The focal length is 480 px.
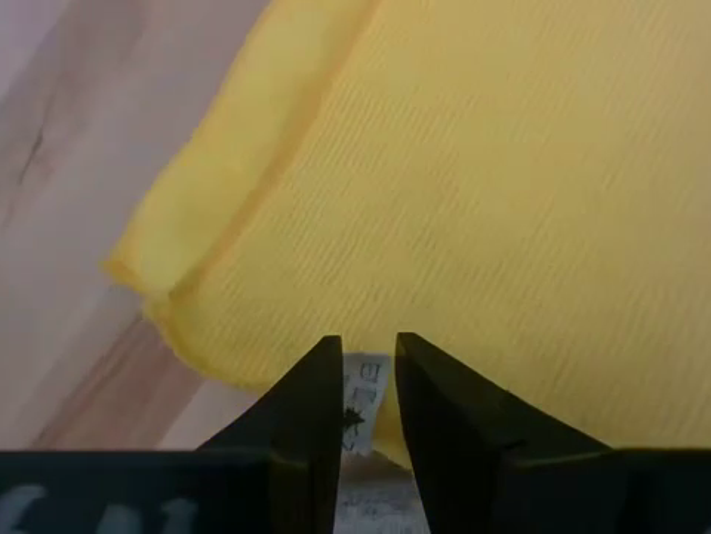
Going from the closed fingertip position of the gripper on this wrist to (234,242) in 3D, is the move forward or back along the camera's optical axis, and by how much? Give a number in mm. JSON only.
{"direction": "forward", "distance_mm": 23}

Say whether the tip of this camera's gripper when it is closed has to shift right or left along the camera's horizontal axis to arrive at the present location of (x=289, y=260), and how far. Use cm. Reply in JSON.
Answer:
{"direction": "left", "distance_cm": 2.0}

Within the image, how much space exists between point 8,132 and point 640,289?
0.671 ft

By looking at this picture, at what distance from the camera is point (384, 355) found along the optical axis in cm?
11.8

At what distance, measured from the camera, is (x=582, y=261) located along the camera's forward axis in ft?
0.40

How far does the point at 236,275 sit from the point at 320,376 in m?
0.06

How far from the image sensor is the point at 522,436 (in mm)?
62

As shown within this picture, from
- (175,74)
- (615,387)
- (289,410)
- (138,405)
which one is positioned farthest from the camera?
(175,74)

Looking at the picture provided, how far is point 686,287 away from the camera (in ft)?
0.38

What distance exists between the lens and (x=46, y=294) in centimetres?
14.5

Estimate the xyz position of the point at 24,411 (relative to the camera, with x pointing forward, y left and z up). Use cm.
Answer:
(13.8, 10.1, -4.4)

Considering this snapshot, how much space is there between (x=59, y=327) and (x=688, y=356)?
168 millimetres

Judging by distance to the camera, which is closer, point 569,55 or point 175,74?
point 569,55

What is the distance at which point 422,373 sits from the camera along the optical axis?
8.4 centimetres

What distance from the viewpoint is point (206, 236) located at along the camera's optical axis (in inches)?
5.33

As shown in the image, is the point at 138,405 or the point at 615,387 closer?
the point at 615,387

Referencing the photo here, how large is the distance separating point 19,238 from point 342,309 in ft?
0.38

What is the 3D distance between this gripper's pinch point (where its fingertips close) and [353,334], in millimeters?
13

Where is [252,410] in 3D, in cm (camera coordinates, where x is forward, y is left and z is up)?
(6.9, 1.5, -2.1)

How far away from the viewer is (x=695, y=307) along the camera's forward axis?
113 millimetres

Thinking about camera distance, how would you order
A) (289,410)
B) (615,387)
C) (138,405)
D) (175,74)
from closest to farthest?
(289,410) < (615,387) < (138,405) < (175,74)

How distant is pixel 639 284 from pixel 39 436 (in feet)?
0.55

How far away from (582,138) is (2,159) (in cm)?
18.7

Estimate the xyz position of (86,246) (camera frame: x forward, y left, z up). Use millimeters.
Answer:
(147, 86, 6)

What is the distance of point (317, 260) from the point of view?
128 millimetres

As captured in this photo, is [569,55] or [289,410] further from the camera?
[569,55]

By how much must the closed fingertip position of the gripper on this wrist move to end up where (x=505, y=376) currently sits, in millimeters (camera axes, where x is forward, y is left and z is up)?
(7, -33, -6)
